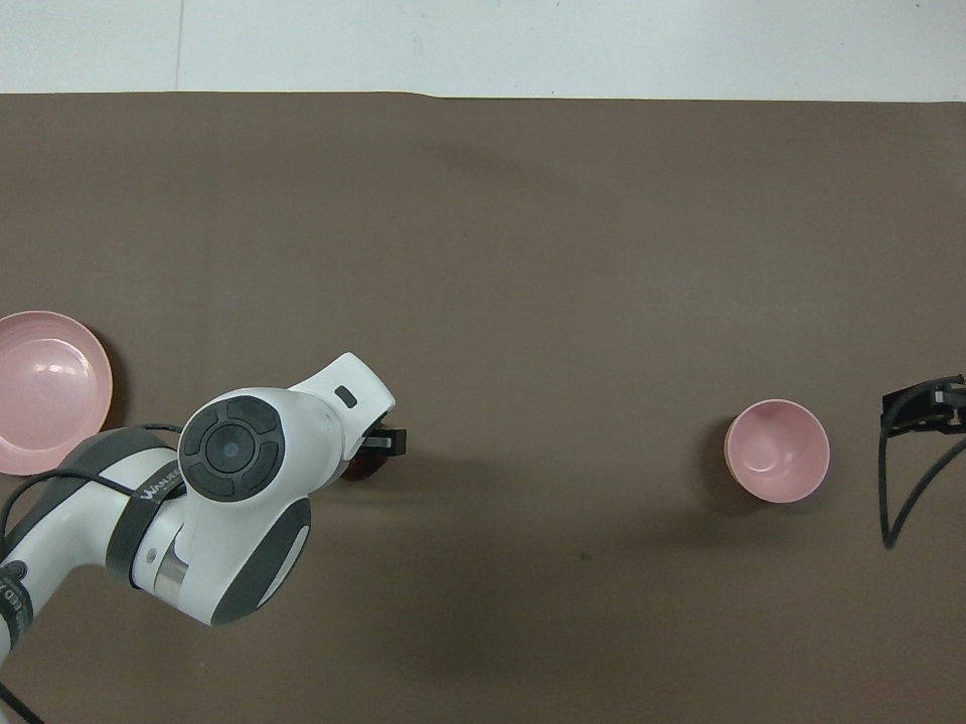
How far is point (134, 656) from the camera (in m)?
0.816
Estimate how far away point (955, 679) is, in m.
0.830
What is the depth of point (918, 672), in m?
0.832
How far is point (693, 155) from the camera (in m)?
0.925
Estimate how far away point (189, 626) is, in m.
0.827
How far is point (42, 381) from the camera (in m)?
0.858
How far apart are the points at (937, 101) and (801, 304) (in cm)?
34.3
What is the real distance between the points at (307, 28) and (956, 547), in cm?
107.6
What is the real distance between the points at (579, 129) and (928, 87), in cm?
48.4
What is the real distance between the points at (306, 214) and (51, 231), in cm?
33.0
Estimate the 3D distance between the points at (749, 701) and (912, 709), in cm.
19.5
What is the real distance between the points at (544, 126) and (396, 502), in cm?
53.1
